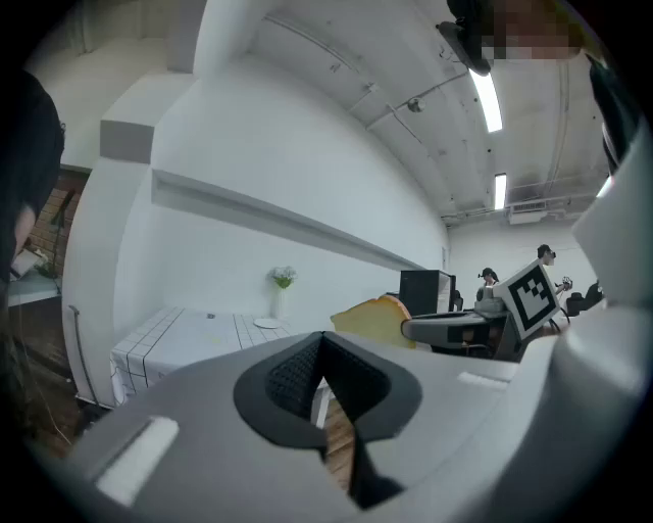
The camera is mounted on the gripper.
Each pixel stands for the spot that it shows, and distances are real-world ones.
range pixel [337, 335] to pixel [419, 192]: 331.2 cm
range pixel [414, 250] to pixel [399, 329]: 226.9 cm
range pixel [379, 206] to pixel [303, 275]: 109.4 cm
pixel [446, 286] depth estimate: 113.8 cm
